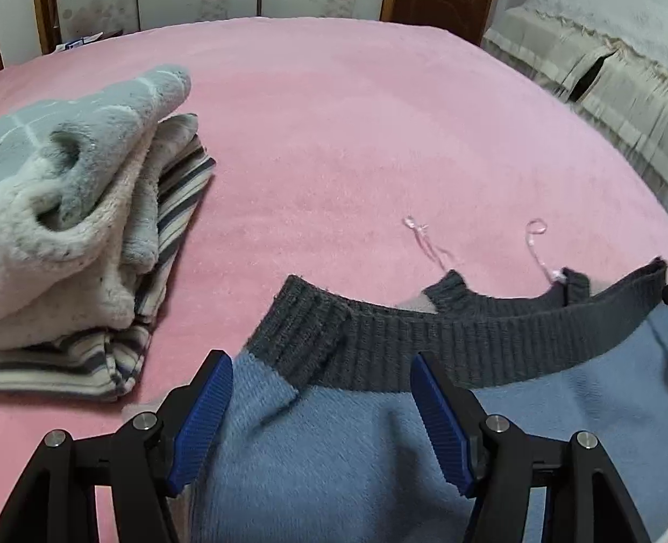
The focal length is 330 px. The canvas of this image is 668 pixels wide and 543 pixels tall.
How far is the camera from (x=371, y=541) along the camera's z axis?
97mm

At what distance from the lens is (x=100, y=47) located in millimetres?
750

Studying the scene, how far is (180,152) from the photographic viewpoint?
0.239 m

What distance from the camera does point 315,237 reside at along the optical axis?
9.61 inches

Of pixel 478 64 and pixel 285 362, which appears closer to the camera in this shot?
pixel 285 362

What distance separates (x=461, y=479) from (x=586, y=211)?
1.324 feet

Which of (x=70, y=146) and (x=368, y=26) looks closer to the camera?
(x=70, y=146)

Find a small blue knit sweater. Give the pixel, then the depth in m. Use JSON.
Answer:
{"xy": [335, 451], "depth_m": 0.123}

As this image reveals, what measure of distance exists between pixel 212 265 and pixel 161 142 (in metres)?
0.095

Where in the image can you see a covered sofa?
(642,85)

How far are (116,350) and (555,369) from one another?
0.816 feet

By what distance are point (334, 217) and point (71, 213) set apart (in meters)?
0.190

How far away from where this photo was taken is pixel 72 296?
0.123 metres

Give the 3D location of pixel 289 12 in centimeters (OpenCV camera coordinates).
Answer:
(-23.1, -146.3, 144.1)

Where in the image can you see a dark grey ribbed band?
(427, 333)

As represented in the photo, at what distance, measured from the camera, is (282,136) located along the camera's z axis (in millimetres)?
335

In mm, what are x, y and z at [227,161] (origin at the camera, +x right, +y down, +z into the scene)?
(-103, -107, 300)

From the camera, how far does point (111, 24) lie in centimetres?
119.5

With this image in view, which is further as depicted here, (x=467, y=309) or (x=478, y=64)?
(x=478, y=64)

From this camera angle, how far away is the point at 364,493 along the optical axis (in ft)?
0.365
